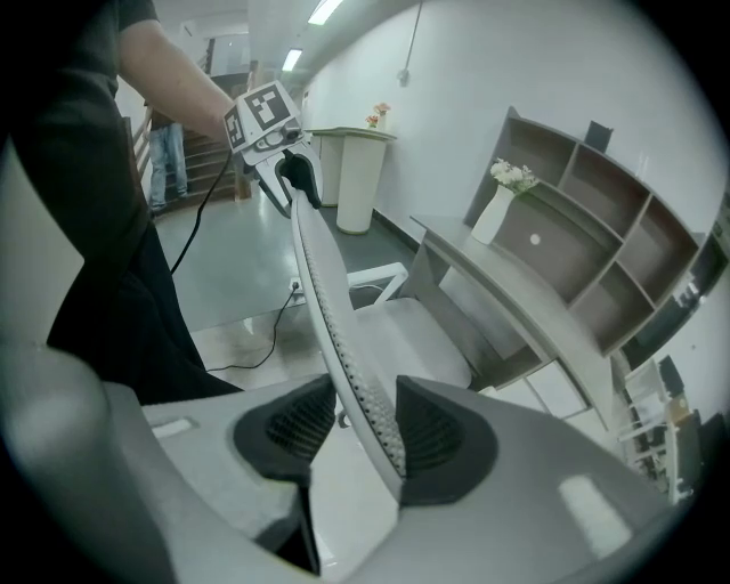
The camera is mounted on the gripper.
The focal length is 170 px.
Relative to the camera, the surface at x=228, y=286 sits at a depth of 822 mm.
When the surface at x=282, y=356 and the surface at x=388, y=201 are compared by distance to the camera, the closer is the surface at x=282, y=356.
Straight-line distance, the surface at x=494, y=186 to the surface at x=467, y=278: 485 mm.
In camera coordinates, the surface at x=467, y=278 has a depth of 569 mm.
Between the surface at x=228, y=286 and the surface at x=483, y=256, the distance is 1239 mm.
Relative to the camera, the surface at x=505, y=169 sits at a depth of 463 mm.
